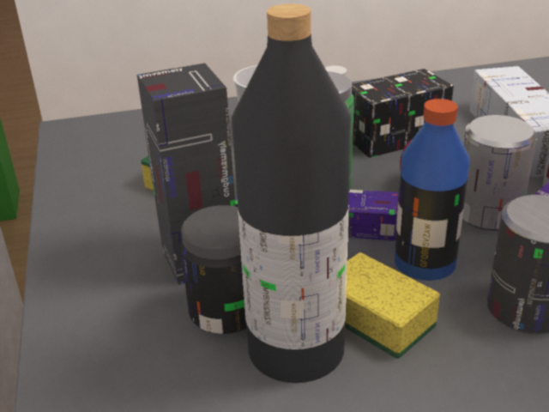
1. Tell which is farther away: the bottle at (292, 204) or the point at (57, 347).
The point at (57, 347)
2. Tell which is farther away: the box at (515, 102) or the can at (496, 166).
The box
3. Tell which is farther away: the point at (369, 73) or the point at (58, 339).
The point at (369, 73)
